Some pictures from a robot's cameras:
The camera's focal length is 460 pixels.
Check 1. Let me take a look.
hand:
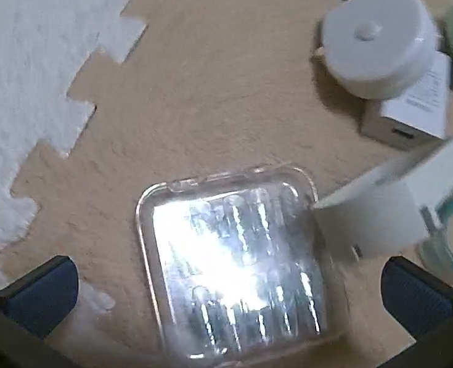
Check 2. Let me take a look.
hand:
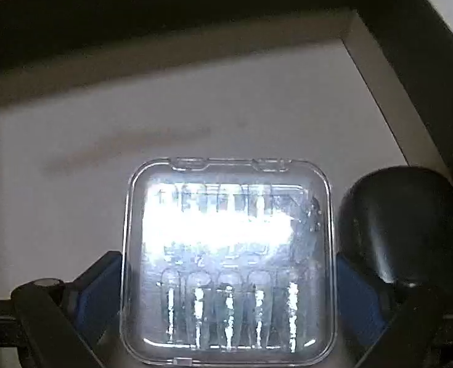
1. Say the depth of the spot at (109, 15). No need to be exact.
It's roughly 178mm from the lens.
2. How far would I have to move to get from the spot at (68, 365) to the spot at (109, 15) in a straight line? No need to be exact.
~149mm
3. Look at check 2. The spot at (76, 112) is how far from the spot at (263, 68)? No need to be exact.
approx 93mm
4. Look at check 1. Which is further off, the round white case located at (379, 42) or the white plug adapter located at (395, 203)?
The round white case is further away.
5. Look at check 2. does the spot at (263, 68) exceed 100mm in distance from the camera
yes
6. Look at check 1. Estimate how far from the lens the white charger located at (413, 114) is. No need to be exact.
Around 189mm.
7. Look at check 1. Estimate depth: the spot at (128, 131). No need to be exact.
Estimated at 185mm.
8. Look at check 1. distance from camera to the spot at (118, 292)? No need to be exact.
Looks like 170mm.
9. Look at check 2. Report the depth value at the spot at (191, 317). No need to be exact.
The camera is 134mm from the spot at (191, 317).
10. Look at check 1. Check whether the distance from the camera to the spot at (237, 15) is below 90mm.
no
